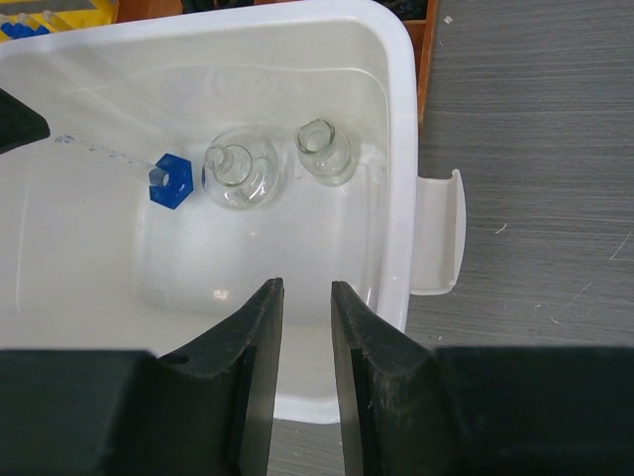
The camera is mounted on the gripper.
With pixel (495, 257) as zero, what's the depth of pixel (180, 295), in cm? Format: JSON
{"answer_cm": 7.8}
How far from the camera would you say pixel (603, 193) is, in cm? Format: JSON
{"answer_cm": 32.8}
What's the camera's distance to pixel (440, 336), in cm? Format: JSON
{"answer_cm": 35.2}
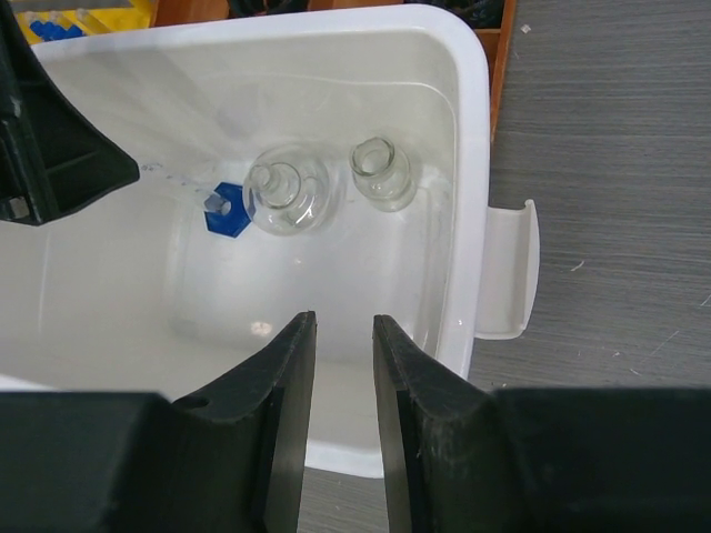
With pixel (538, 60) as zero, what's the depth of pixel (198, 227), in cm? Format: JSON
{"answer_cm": 7.5}
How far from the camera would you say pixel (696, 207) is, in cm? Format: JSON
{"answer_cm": 32.6}
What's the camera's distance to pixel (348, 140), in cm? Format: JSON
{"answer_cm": 35.6}
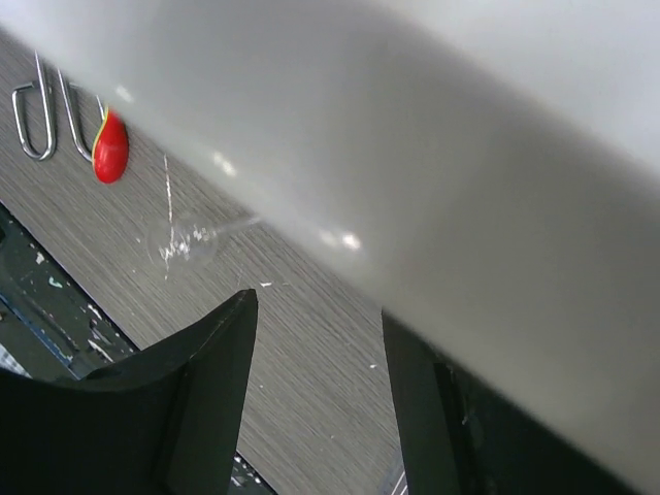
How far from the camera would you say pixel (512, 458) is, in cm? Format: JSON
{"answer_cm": 5.5}
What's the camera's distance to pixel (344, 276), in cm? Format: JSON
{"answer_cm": 22.7}
